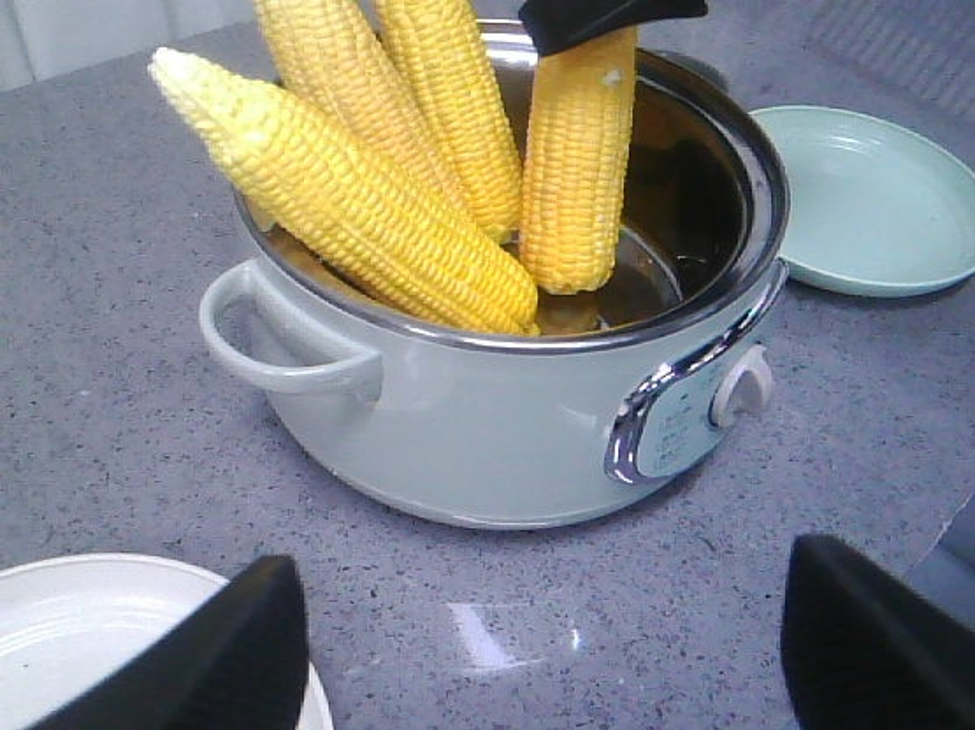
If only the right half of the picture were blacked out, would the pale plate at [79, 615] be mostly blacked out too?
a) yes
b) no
b

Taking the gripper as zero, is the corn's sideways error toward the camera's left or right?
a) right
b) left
b

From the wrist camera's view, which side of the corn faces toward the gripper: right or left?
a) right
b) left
a

